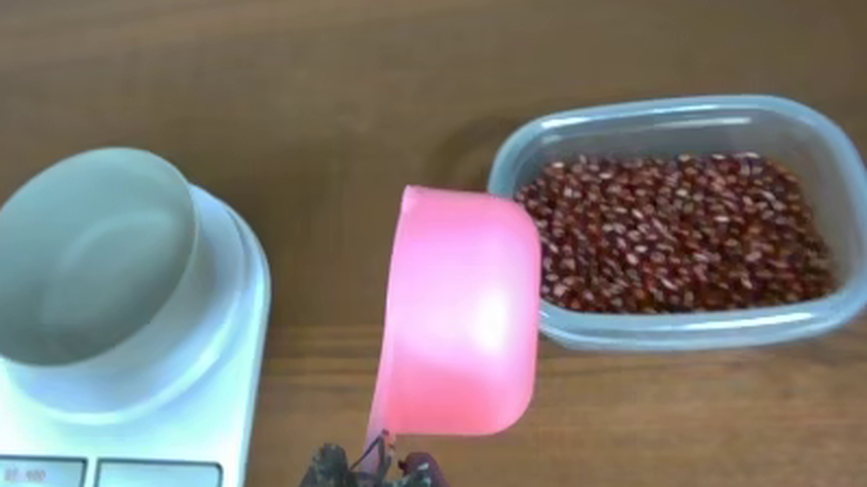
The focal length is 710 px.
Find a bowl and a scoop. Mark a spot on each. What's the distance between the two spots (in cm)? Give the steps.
Bowl: at (772, 127), depth ≈ 33.0 cm
Scoop: at (453, 388), depth ≈ 10.5 cm
Offset in the image plane ≈ 18.6 cm
Depth offset = 33.0 − 10.5 = 22.5 cm
Total distance = √(offset in the image plane² + depth offset²) = √(18.6² + 22.5²) = 29.2 cm
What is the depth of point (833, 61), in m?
0.42
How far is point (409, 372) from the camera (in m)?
0.10
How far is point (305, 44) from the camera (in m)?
0.51
